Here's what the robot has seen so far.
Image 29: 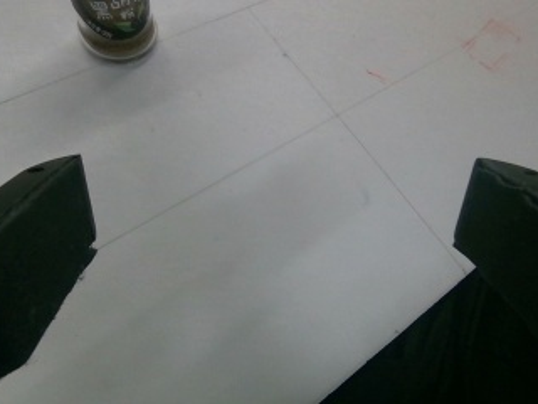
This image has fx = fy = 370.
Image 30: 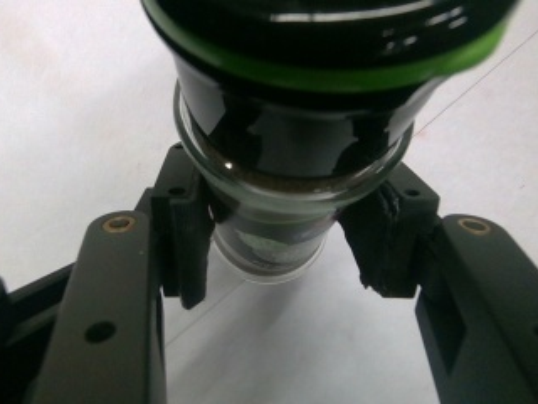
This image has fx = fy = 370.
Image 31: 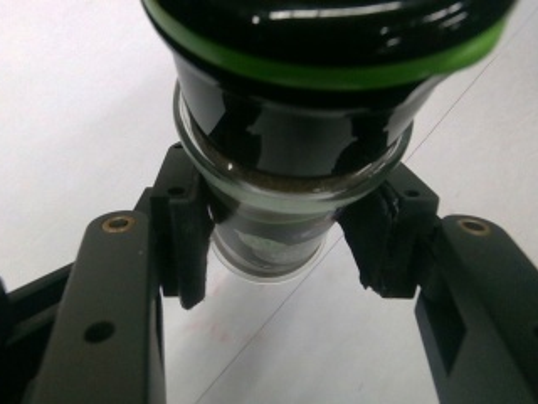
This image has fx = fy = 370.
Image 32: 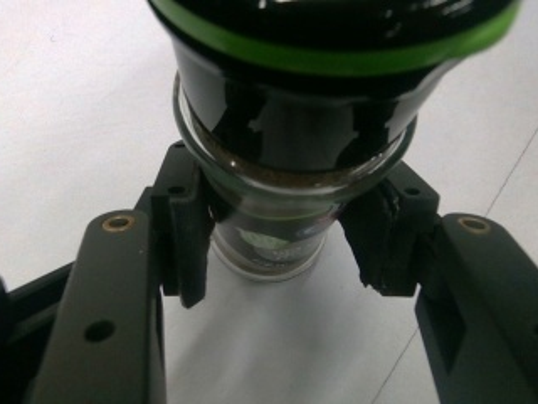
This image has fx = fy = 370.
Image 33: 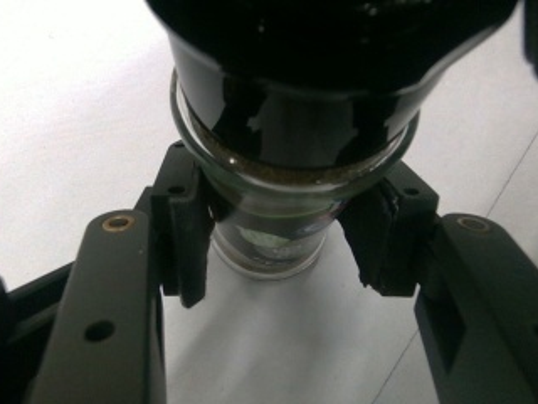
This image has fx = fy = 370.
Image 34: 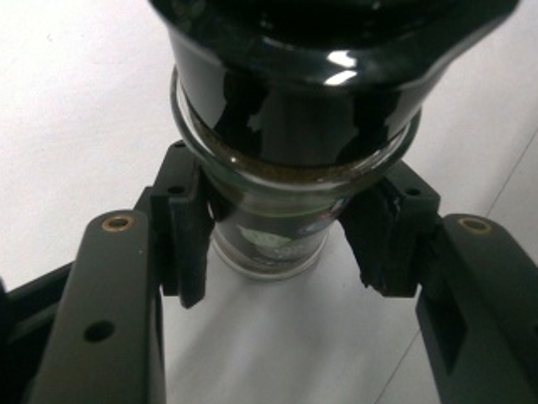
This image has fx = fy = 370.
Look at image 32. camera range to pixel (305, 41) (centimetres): 2.7
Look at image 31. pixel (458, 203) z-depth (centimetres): 20.7
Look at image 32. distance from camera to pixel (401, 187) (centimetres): 6.4
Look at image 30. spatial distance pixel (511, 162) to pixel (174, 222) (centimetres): 16.9
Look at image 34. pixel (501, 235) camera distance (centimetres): 5.2
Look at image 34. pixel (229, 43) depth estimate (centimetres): 3.0
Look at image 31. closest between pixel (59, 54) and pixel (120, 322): pixel (120, 322)
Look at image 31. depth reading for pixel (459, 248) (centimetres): 7.0
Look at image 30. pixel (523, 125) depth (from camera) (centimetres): 18.6
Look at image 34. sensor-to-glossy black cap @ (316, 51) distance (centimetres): 3.0
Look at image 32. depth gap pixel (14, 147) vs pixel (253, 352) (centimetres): 2.2
